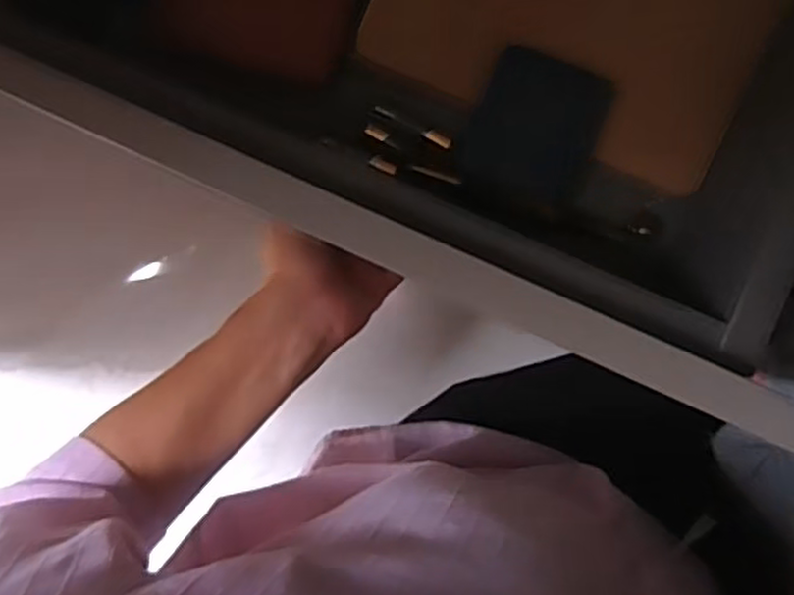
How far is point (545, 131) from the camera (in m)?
0.387
